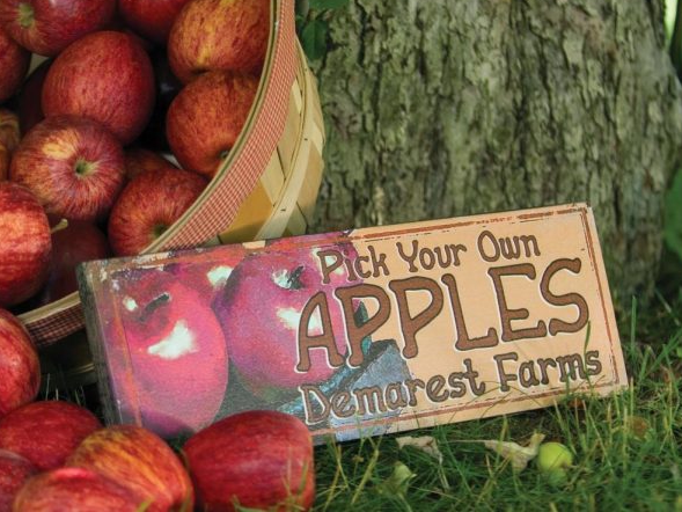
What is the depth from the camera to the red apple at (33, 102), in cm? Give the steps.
Opposite edges: (51, 59), (22, 135)
Physical span across the line of sight ≈ 19.2 cm
Apparent span = √((51 − 22)² + (135 − 59)²) = 81 px
Focal length ≈ 1070 px
Distance from the camera = focal length × physical span ÷ apparent span = 1070 × 19.2 ÷ 81 = 253.6 cm
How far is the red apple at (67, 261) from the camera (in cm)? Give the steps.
Opposite edges: (103, 233), (39, 303)
Physical span across the line of sight ≈ 19.2 cm
Apparent span = √((103 − 39)² + (303 − 233)²) = 95 px
Distance from the camera = focal length × physical span ÷ apparent span = 1070 × 19.2 ÷ 95 = 216.3 cm
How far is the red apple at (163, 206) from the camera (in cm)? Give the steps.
Opposite edges: (195, 173), (114, 254)
Physical span across the line of sight ≈ 23.3 cm
Apparent span = √((195 − 114)² + (254 − 173)²) = 115 px
Distance from the camera = focal length × physical span ÷ apparent span = 1070 × 23.3 ÷ 115 = 216.8 cm
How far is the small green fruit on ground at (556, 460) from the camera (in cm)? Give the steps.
Opposite edges: (554, 441), (555, 483)
Physical span across the line of sight ≈ 7.5 cm
Apparent span = √((555 − 554)² + (483 − 441)²) = 42 px
Distance from the camera = focal length × physical span ÷ apparent span = 1070 × 7.5 ÷ 42 = 191.1 cm
